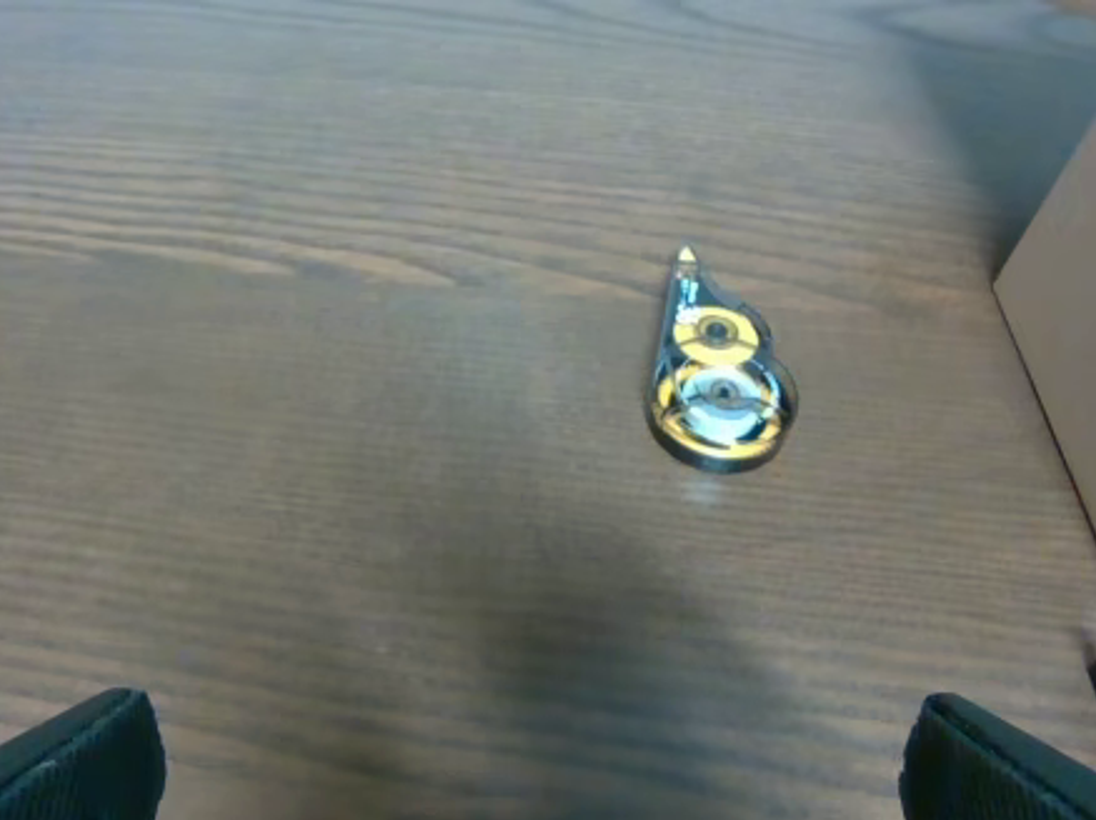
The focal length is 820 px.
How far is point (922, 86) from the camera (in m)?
0.402
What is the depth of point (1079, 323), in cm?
26.0
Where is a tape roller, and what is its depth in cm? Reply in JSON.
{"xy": [724, 396], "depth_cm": 25.8}
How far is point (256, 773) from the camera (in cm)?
19.6
